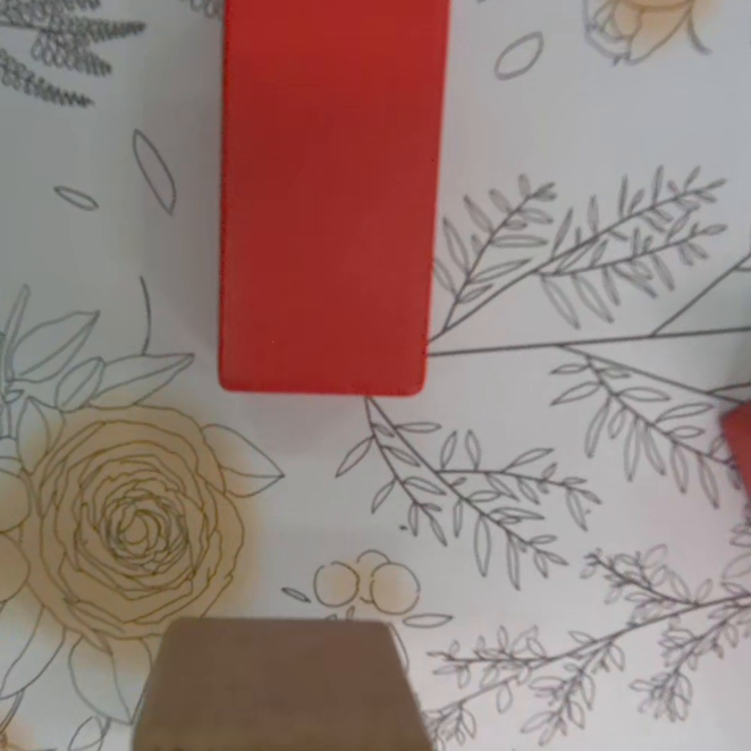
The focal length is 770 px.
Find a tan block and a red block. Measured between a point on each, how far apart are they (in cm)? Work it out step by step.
Tan block: pixel (281, 741), depth ≈ 6.9 cm
Red block: pixel (329, 141), depth ≈ 9.8 cm
Offset across the image ≈ 6.3 cm
Depth offset = 9.8 - 6.9 = 2.9 cm
Total distance = √(offset across the image² + depth offset²) = √(6.3² + 2.9²) = 6.9 cm
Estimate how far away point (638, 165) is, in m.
0.125
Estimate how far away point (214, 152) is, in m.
0.125
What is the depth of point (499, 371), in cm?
13.1
